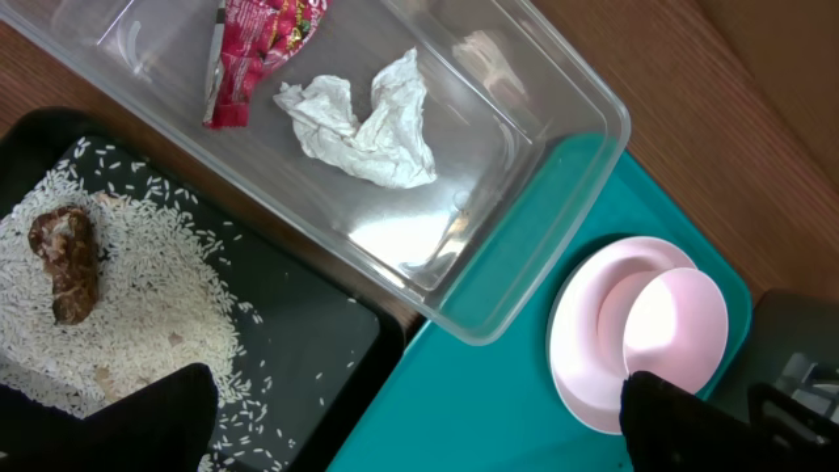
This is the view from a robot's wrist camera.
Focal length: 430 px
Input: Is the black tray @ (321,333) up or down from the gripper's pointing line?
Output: It's down.
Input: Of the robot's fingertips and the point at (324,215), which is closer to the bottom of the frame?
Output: The robot's fingertips are nearer the bottom of the frame than the point at (324,215).
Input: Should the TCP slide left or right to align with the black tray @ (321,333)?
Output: Left, judging by the image.
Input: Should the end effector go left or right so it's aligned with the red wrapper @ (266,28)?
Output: Left, that's it.
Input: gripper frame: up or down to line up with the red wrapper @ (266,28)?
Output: Move up.
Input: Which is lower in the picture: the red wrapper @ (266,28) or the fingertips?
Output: In the picture, the fingertips appear lower than the red wrapper @ (266,28).
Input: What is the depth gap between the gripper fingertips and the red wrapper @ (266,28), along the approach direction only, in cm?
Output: 23.8 centimetres or so.
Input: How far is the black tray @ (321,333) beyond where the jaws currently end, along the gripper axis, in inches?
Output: The black tray @ (321,333) is 7.5 inches ahead.
